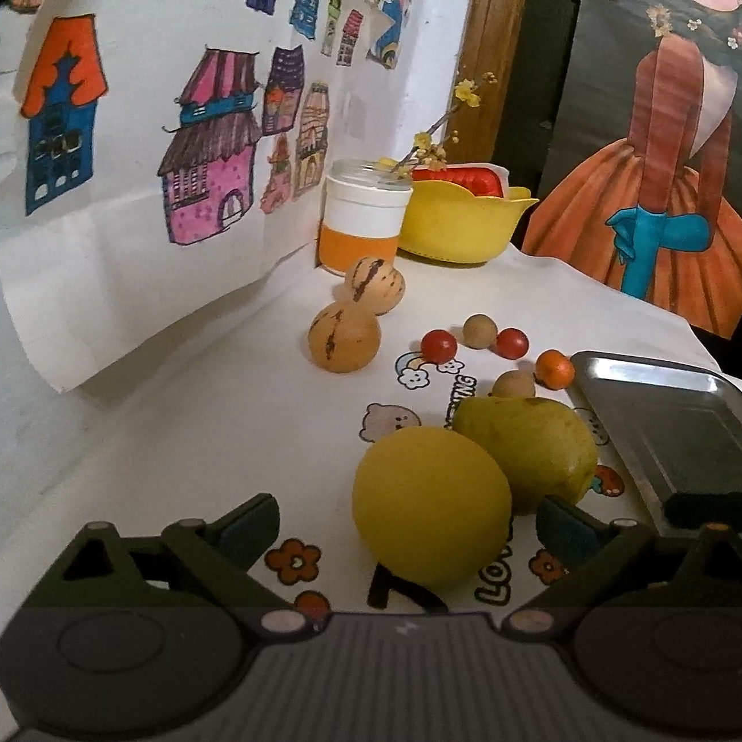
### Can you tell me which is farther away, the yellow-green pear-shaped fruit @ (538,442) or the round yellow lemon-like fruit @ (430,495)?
yellow-green pear-shaped fruit

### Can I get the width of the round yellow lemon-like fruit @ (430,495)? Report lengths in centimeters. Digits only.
5.4

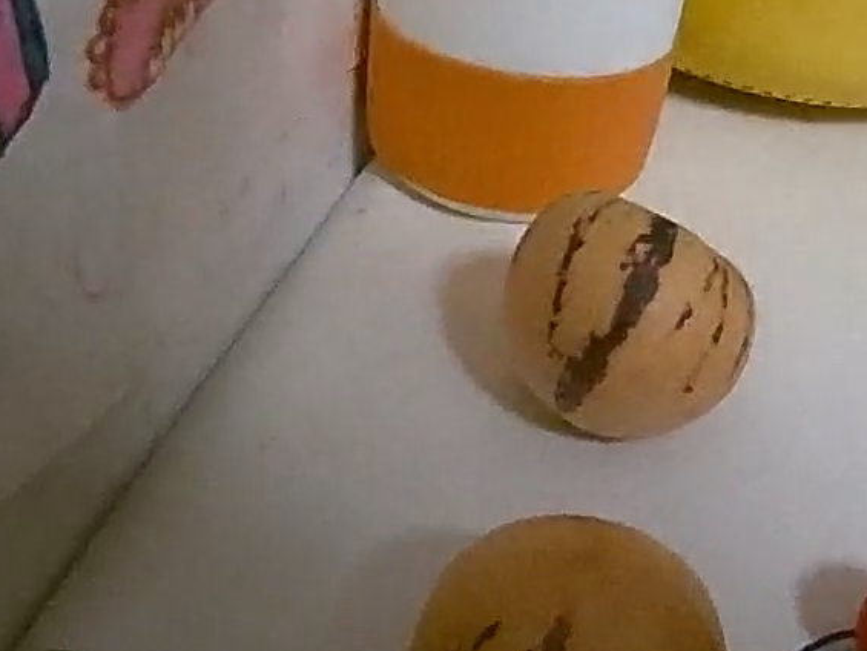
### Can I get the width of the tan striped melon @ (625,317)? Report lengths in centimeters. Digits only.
4.8

